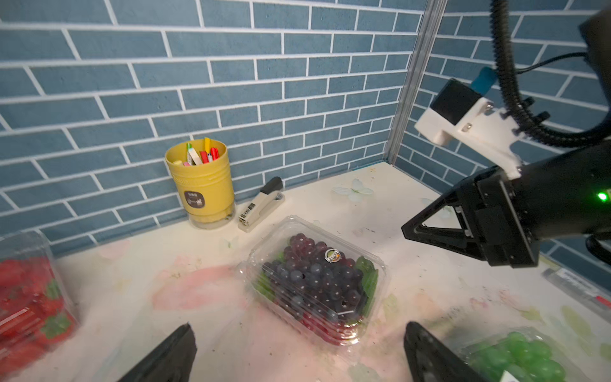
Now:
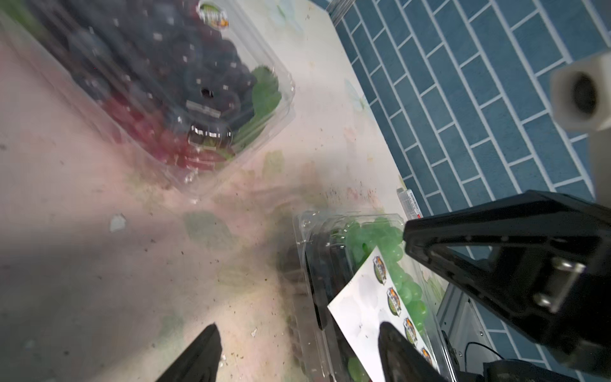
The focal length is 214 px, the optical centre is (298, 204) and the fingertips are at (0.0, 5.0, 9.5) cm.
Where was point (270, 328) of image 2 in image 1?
out of view
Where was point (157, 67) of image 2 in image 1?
[319, 296]
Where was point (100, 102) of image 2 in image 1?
[299, 320]
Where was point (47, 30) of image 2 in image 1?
[283, 302]
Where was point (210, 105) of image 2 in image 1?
[347, 307]
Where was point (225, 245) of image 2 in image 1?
out of view
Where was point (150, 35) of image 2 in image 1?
[314, 282]
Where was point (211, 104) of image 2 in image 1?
[347, 306]
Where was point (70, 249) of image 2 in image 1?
out of view
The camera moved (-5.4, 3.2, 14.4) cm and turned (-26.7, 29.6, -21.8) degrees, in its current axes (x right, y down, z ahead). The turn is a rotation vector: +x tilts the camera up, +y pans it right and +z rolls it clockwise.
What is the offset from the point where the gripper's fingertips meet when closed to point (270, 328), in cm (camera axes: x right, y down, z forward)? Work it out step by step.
In image 1: out of view, so can't triangulate
Depth by eye ~ 20.2 cm
Right of the camera ~ -2.7 cm
Down from the camera ~ 10.9 cm
From the fingertips = (right, down, depth) - fingertips = (-2.7, 10.9, 20.2) - (0.0, 5.0, 9.5) = (-2.7, 5.9, 10.7) cm
Between the fingers? no
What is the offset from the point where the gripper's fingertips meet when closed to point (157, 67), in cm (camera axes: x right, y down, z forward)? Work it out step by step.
In image 1: (319, 296)
Lens distortion: small, but non-square pixels can throw off triangulation
Depth by eye ~ 12.8 cm
Right of the camera ~ -8.4 cm
Down from the camera ~ -7.7 cm
From the fingertips = (right, down, depth) - fingertips = (-8.4, -7.7, 12.8) - (0.0, 5.0, 9.5) = (-8.4, -12.7, 3.3) cm
Between the fingers? no
